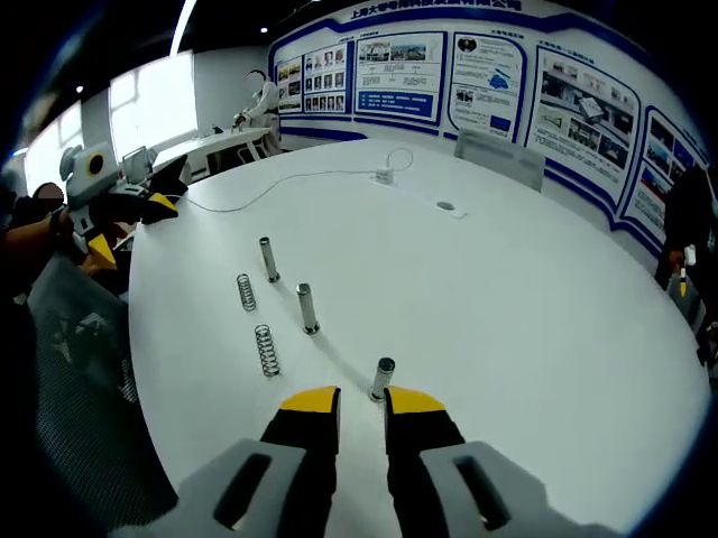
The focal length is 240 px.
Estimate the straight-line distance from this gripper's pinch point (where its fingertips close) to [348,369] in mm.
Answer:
79

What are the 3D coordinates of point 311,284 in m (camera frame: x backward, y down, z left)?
(-0.278, 0.008, 0.062)

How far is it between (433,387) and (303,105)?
4.033 m

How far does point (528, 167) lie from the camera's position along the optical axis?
76.7cm

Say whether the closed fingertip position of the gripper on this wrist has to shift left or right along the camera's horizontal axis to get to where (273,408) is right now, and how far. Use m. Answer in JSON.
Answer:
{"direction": "left", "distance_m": 0.079}

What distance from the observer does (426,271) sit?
0.992 ft

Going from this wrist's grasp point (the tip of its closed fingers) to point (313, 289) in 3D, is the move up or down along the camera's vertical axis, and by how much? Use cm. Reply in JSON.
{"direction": "up", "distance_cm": 4.8}

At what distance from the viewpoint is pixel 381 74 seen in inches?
72.09

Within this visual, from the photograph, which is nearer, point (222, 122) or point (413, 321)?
point (413, 321)

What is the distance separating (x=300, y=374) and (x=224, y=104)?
4.816 m

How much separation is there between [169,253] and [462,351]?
1.543 ft

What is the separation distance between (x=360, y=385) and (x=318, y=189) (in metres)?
0.435

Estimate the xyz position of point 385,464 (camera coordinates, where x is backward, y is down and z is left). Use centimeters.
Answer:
(-13.7, 14.0, -1.7)

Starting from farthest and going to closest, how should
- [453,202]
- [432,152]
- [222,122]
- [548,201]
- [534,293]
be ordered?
1. [222,122]
2. [432,152]
3. [548,201]
4. [453,202]
5. [534,293]

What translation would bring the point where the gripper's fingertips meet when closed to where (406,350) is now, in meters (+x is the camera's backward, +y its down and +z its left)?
(-0.091, 0.007, -0.037)

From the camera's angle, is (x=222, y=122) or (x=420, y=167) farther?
(x=222, y=122)

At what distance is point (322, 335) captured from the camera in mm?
225

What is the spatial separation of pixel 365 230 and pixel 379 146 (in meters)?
0.751

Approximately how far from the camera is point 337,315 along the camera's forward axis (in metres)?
0.245

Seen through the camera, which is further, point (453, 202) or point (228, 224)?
point (453, 202)

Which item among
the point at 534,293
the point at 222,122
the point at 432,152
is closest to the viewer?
the point at 534,293

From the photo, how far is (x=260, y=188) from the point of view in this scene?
0.514 m

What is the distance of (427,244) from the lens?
0.350 m

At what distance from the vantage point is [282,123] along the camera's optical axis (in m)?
3.519

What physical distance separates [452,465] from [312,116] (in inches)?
152.34

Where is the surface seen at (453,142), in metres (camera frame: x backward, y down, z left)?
(-1.821, -1.246, -0.837)

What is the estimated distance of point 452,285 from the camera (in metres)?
0.286
